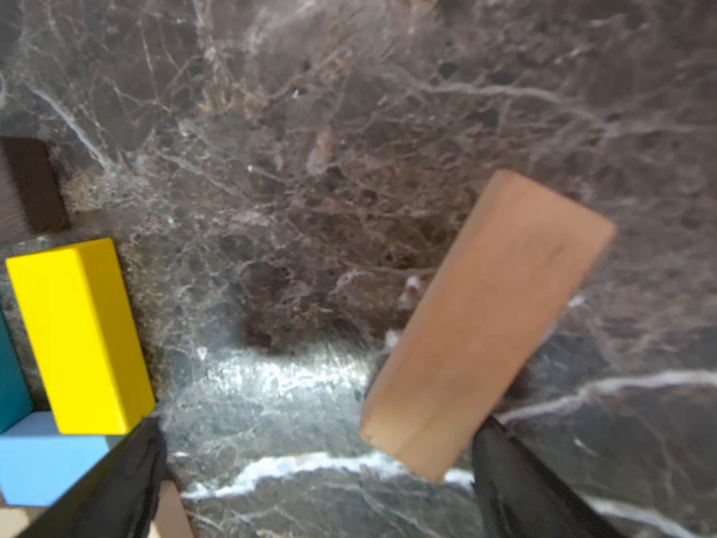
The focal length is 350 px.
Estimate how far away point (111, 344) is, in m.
0.11
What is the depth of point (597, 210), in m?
0.09
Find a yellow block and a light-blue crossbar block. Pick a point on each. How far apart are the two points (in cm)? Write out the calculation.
Yellow block: at (67, 282), depth ≈ 10.7 cm
Light-blue crossbar block: at (40, 460), depth ≈ 12.8 cm
Offset in the image plane ≈ 6.8 cm
Depth offset = 12.8 − 10.7 = 2.1 cm
Total distance = √(offset in the image plane² + depth offset²) = √(6.8² + 2.1²) = 7.1 cm
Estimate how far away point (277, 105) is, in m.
0.10
